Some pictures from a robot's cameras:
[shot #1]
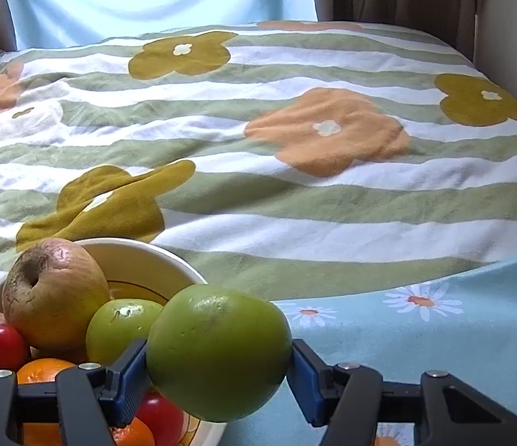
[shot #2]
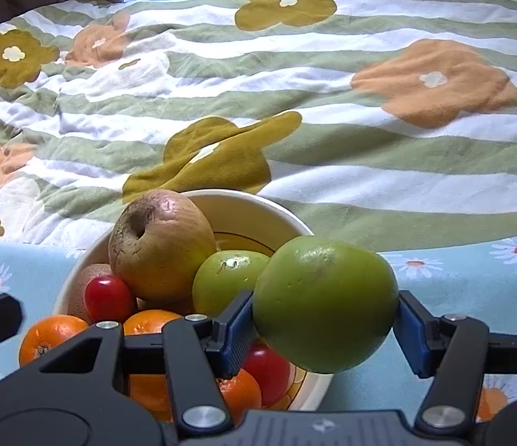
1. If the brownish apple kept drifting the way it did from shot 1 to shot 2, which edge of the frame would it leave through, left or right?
right
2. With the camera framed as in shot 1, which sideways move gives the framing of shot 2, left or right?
left
